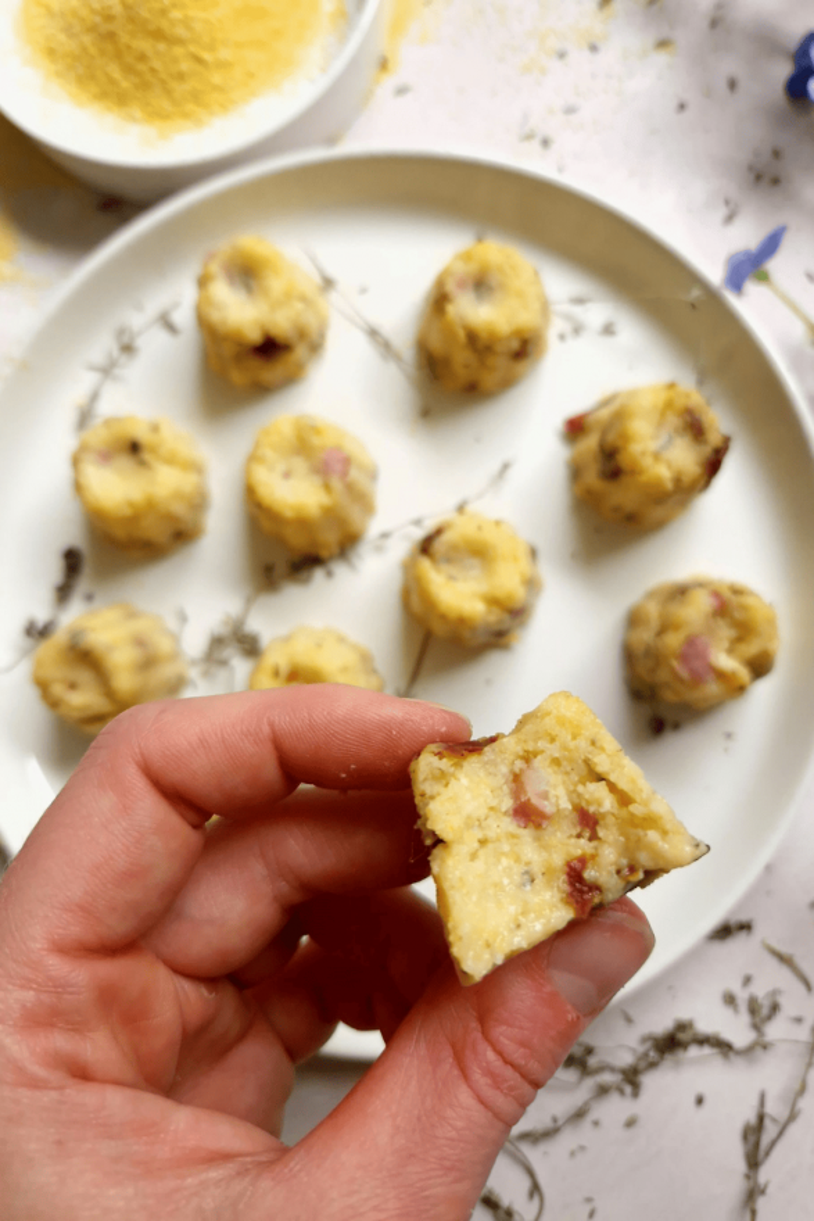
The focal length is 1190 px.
the dried thyme sprig at (443, 512) depth estimate: 277 mm
distant one of the dried herb stem at (649, 1063), the bitten savory cake at (538, 831): The dried herb stem
the spot at (96, 90) z distance from camera: 278 mm
the dried thyme sprig at (443, 512)–the dried herb stem at (649, 1063) distance: 138 mm
camera range to the spot at (197, 125): 277 mm
